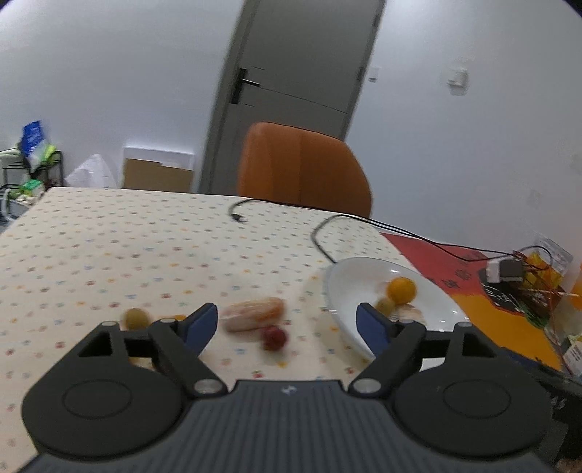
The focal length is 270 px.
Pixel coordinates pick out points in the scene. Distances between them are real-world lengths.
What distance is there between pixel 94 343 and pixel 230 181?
1.722m

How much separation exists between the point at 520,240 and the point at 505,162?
278mm

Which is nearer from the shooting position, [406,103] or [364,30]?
[406,103]

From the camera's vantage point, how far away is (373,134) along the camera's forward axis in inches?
57.96

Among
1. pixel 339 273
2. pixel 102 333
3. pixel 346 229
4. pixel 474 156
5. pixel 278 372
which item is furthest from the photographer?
pixel 474 156

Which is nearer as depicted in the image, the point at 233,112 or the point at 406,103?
the point at 406,103

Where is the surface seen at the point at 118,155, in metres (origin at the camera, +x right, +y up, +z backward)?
(-1.073, 0.555, -1.402)

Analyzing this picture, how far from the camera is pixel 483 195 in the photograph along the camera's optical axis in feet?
2.612

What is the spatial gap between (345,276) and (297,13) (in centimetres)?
172.5

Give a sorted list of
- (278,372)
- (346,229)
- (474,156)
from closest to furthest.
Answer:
(278,372) → (346,229) → (474,156)

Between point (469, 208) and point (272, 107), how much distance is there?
125.5cm

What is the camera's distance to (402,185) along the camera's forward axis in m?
1.233

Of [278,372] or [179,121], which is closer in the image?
[278,372]

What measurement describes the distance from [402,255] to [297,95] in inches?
55.78

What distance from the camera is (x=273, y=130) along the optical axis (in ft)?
2.125

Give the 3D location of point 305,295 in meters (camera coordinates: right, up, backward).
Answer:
(0.021, -0.063, -0.324)

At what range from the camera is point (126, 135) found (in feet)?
4.462

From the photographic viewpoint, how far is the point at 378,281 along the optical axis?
0.367 m

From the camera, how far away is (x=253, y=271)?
339mm

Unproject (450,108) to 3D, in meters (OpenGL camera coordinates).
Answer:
(0.706, 0.586, -0.915)

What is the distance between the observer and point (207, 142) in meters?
1.535

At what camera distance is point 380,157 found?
140.2 cm

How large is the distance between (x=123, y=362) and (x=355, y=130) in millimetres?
1835
